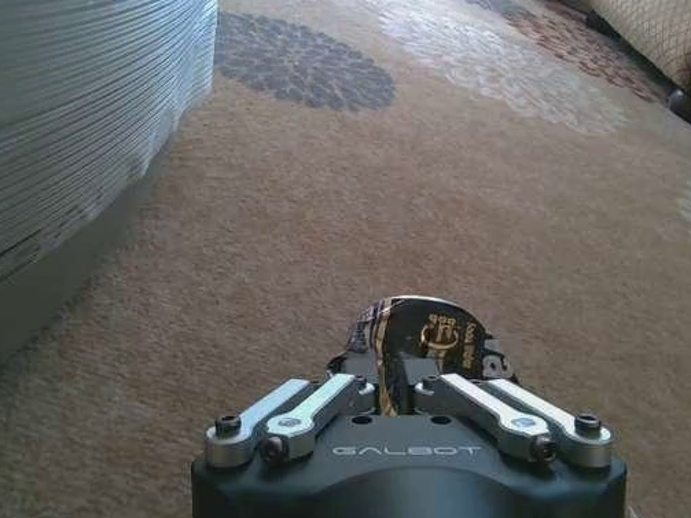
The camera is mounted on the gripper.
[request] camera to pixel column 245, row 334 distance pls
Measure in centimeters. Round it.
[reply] Maybe 28 cm.
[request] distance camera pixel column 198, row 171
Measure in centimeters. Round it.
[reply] 38 cm from the camera.
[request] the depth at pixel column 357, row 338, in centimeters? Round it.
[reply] 24 cm, roughly.
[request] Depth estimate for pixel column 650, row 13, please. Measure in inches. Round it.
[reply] Roughly 46 in from the viewpoint.
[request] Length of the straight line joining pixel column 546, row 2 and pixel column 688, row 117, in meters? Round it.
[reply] Roughly 0.90 m in a straight line.
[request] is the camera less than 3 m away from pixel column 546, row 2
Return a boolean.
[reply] true
